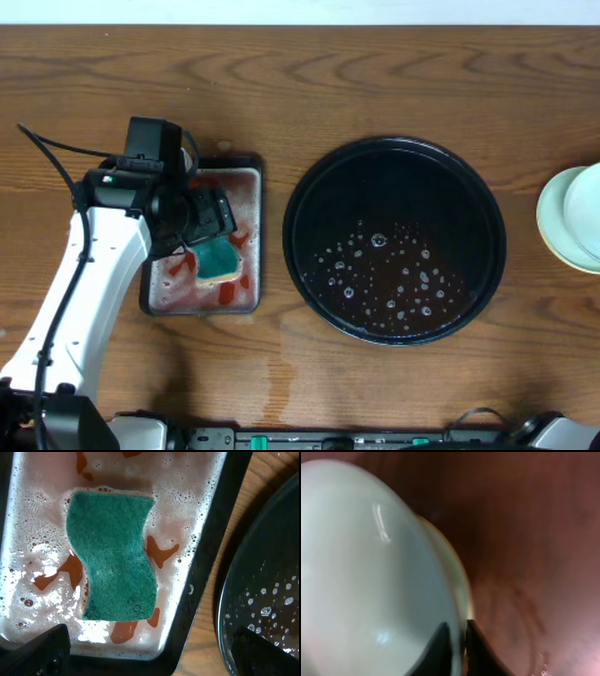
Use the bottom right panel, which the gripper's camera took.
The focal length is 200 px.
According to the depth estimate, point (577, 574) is 0.147 metres from the camera.
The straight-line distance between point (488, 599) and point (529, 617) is 0.036 metres.
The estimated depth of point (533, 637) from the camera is 0.162 metres.
